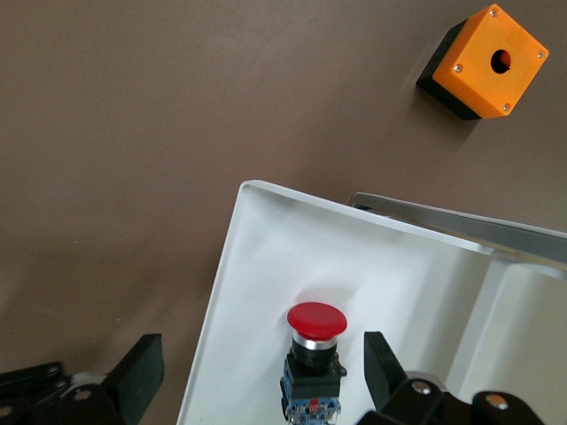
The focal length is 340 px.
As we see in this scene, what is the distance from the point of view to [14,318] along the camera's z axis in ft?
1.164

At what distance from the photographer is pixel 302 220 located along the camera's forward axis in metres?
0.226

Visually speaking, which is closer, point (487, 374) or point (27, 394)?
point (487, 374)

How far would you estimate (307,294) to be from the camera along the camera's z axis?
0.776 ft

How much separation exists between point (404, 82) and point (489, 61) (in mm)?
82

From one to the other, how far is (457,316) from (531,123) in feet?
1.027

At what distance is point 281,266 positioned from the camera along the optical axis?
229 mm

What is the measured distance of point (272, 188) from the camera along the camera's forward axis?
19.8 cm

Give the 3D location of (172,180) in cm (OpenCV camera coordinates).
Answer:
(-11.7, -3.5, 35.4)

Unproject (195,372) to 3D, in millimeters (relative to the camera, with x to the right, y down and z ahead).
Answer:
(-62, 108, 233)

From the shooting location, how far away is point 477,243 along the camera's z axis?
188 millimetres

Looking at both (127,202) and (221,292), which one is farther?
(127,202)

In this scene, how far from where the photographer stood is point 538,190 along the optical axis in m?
0.421

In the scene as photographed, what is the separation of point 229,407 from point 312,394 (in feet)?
0.231

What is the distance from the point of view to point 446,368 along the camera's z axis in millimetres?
215

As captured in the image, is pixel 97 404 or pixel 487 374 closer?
pixel 97 404

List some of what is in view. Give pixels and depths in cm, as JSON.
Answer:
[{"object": "drawer", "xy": [258, 266], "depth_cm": 22.6}, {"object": "button", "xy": [316, 356], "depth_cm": 21.3}]

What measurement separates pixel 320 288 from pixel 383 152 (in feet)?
0.676
